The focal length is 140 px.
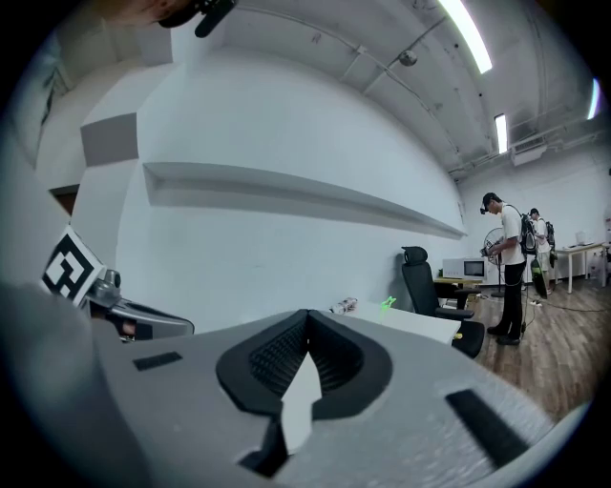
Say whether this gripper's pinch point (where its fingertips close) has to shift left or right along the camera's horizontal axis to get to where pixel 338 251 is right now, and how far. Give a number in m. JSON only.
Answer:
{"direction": "right", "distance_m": 0.214}

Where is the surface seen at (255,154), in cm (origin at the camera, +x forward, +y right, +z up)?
(62.9, -25.3, 42.2)

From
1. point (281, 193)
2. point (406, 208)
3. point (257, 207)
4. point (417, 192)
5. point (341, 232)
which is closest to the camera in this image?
point (257, 207)

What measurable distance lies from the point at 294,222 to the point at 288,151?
1.326 feet

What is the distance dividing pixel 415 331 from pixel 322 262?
1.941 ft

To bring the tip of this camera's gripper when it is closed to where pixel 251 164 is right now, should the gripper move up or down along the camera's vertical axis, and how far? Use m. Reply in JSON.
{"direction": "up", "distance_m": 0.413}

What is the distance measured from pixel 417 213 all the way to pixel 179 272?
6.412ft

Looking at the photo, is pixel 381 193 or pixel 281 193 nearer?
pixel 281 193

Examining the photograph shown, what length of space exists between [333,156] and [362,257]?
28.46 inches

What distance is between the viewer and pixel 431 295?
0.98m

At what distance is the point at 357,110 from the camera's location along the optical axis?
3.810ft

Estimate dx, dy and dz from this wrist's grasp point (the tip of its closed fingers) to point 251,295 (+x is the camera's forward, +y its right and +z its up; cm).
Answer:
(56.0, -26.8, -22.5)

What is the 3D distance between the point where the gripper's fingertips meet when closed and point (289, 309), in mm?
703

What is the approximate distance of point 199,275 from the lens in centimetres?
58.2

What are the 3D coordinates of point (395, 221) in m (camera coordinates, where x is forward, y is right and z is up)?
(1.280, 0.874, 0.184)

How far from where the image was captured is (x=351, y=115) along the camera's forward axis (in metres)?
1.07

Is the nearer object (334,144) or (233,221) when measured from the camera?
(233,221)

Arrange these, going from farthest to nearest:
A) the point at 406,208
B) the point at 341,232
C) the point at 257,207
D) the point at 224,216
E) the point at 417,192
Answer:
the point at 417,192 > the point at 406,208 > the point at 341,232 > the point at 257,207 > the point at 224,216

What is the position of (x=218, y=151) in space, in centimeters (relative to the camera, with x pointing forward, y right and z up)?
(55.5, -41.9, 42.3)

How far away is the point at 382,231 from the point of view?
1.16 metres

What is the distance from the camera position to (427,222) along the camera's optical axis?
157.9cm

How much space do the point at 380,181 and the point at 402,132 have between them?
1558mm

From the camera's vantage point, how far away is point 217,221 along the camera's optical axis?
657 mm

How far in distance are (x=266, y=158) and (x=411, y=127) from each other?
2.81m

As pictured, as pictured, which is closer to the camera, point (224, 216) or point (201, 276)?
point (201, 276)

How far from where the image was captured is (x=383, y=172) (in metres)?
1.05

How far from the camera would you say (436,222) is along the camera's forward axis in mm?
1570
